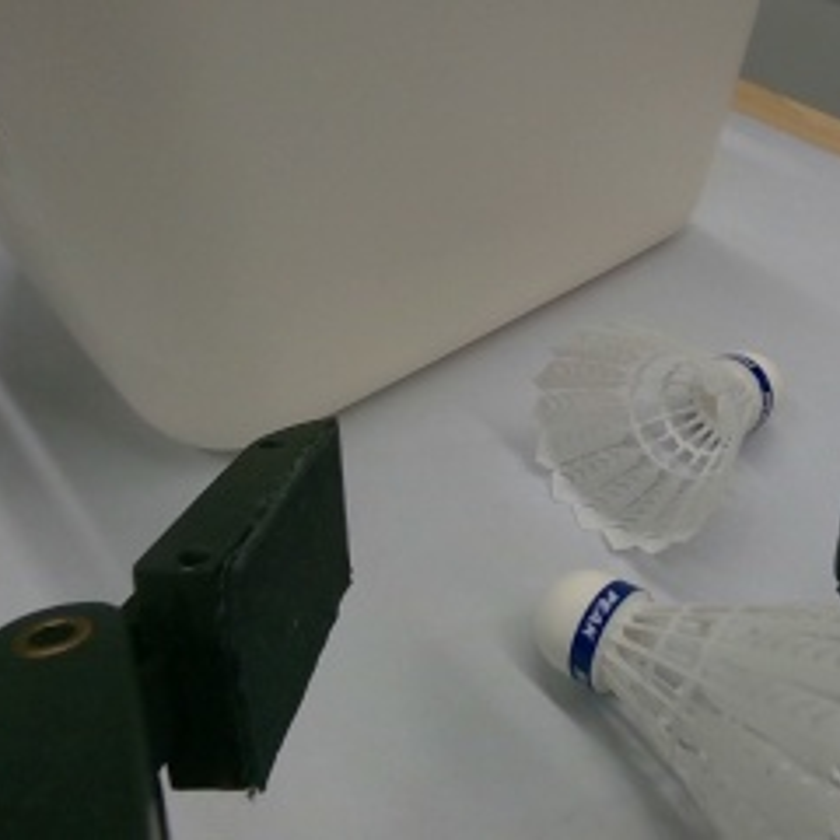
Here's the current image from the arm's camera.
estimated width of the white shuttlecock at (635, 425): 0.061 metres
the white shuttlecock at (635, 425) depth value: 0.227 metres
